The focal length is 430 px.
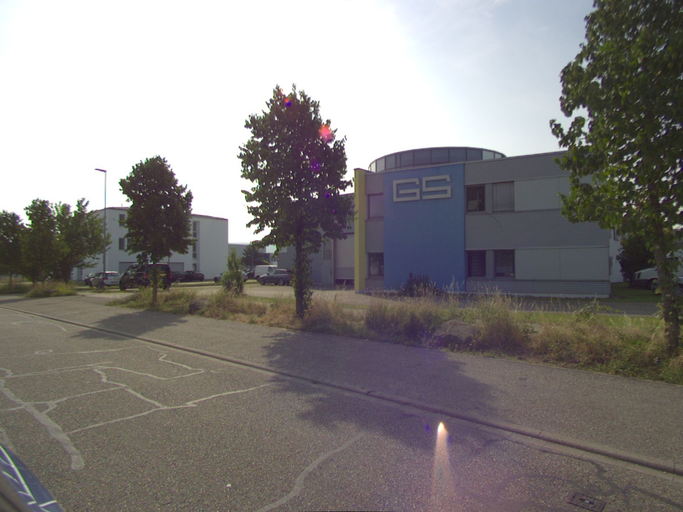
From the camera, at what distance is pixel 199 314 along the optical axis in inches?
520

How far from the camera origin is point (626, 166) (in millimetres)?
6316

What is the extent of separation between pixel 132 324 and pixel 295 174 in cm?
660

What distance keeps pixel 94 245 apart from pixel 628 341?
38.2 meters

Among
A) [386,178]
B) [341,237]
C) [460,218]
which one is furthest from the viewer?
[386,178]

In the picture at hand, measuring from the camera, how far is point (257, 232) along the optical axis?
11.2 meters

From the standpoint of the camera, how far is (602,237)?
1918 centimetres

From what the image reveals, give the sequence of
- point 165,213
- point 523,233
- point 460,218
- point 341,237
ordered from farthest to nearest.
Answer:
1. point 460,218
2. point 523,233
3. point 165,213
4. point 341,237

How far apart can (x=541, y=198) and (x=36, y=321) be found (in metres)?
21.2

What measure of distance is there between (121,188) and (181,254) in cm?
307

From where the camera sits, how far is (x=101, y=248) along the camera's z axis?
116ft

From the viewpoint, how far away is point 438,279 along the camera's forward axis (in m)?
22.5

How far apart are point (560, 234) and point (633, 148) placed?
15.2 m

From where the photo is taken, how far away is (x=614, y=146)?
6.18 metres

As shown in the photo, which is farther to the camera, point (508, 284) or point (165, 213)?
point (508, 284)

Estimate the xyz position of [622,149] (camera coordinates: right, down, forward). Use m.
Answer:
(4.12, -1.51, 6.15)

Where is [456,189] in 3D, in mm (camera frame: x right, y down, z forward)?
(6077, -3410, 22195)

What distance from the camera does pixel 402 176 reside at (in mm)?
23614

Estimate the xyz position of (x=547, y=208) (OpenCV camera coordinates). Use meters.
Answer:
(9.94, -2.25, 20.27)

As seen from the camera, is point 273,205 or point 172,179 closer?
point 273,205

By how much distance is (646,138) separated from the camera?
598 cm

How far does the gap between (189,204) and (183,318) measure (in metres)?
5.39

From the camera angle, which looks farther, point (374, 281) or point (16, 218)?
point (16, 218)
